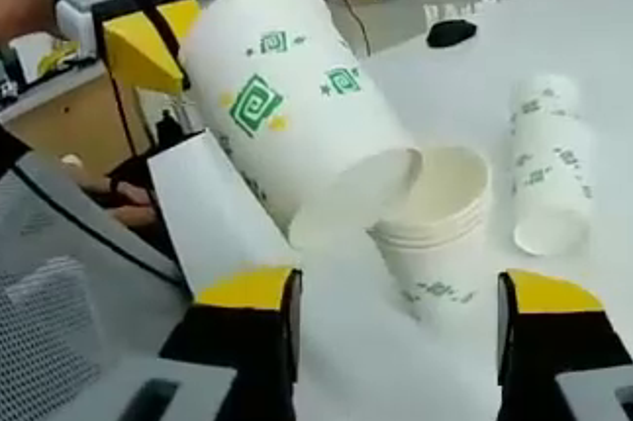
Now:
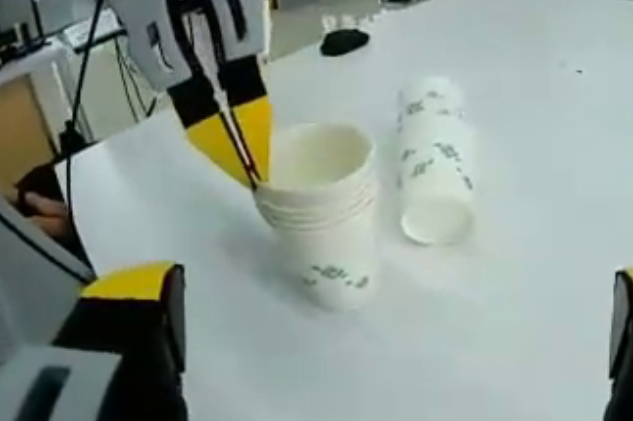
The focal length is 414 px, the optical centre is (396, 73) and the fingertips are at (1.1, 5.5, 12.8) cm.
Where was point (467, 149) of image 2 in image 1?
[586, 155]
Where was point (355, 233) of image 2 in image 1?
[464, 250]
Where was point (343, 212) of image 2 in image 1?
[457, 227]
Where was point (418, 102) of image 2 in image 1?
[533, 101]
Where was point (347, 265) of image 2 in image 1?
[454, 281]
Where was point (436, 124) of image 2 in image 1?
[552, 126]
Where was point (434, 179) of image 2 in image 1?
[551, 187]
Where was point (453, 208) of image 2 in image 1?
[570, 219]
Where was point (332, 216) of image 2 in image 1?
[439, 235]
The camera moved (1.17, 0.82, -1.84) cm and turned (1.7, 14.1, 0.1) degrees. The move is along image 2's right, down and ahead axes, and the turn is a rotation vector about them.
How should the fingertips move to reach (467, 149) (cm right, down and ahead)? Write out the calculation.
Match in image 1: (586, 155)
Lens distortion: too large to triangulate
Depth by eye ≈ 32.1 cm
Right of the camera ≈ 5.6 cm
Down from the camera ≈ 6.1 cm
From the fingertips = (right, down, depth) - fingertips = (5.6, 6.1, 32.1) - (1.1, 5.5, 12.8) = (4.5, 0.6, 19.3) cm
Would the fingertips close on that exact spot? no
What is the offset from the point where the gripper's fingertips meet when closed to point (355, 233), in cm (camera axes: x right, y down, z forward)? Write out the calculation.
Match in image 1: (464, 250)
Lens distortion: too large to triangulate
Depth by eye ≈ 22.2 cm
Right of the camera ≈ -2.3 cm
Down from the camera ≈ 9.1 cm
From the fingertips = (right, down, depth) - fingertips = (-2.3, 9.1, 22.2) - (1.1, 5.5, 12.8) = (-3.4, 3.6, 9.4) cm
Would the fingertips close on that exact spot? no
